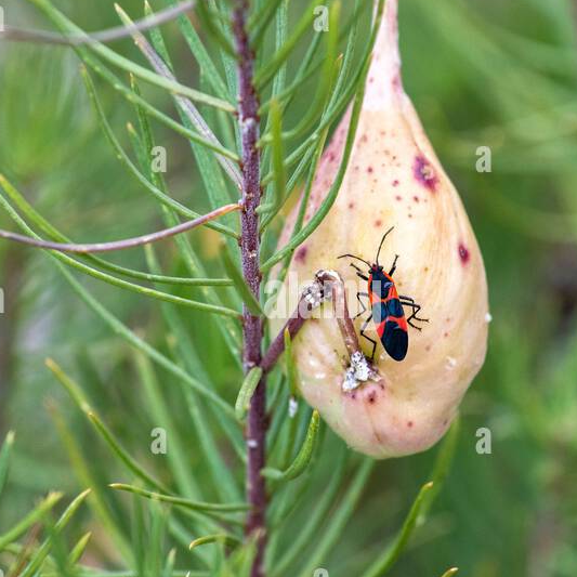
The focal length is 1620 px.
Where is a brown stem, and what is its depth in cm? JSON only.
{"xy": [252, 284], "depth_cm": 19.0}
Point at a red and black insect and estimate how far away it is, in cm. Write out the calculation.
Position in the image: (387, 305)
Opposite edges: (382, 235), (401, 359)
Size in the image = sqrt((401 - 382)**2 + (359 - 235)**2) = 125 px
Real size ~ 1.4 cm
Distance from the camera = focal length * real size / size in the image = 1620 * 1.4 / 125 = 18.1 cm
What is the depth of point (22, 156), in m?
0.284
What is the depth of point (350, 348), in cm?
18.2
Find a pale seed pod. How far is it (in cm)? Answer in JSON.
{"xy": [422, 270], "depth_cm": 18.1}
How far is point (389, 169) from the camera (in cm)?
18.4
